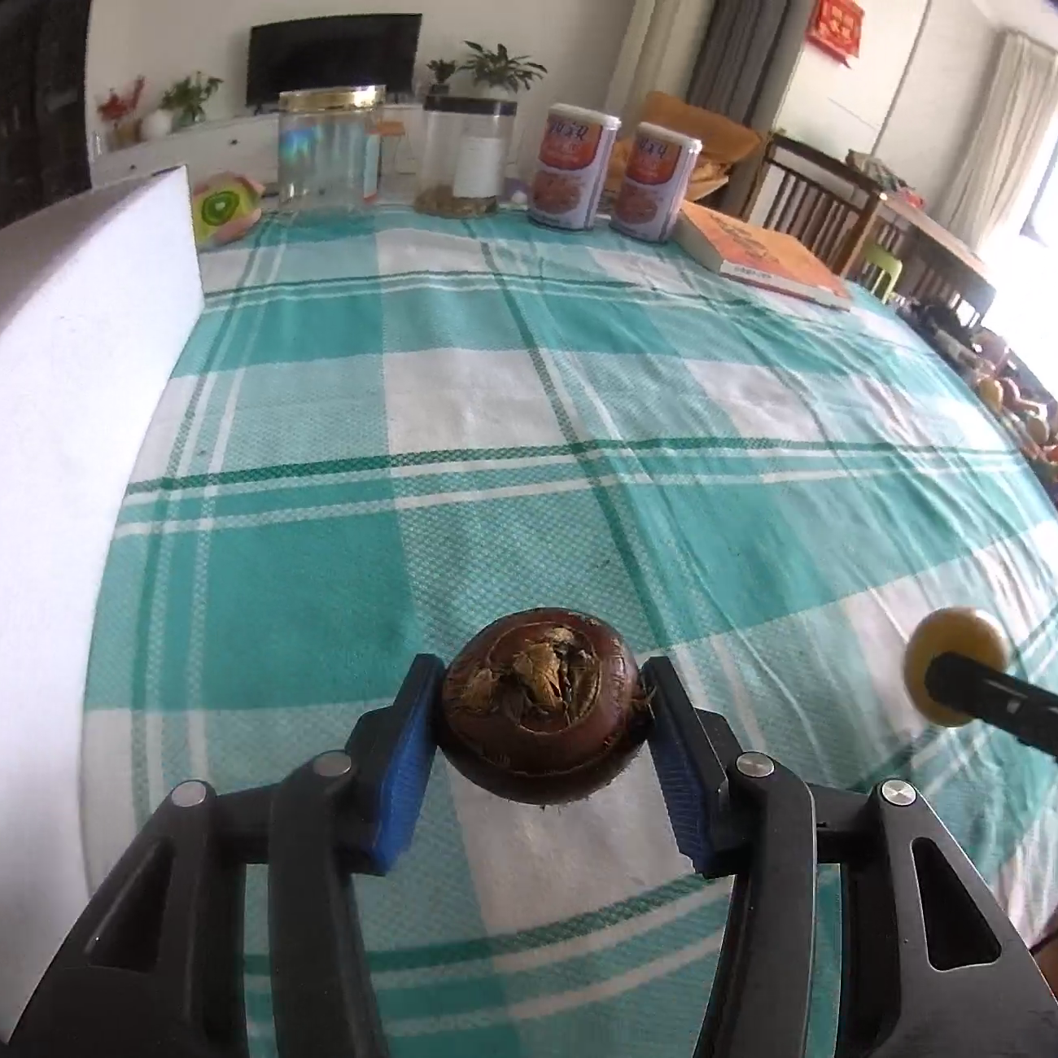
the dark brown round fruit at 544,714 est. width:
4.5 cm
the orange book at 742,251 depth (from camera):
41.1 cm
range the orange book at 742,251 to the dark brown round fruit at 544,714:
49.1 cm
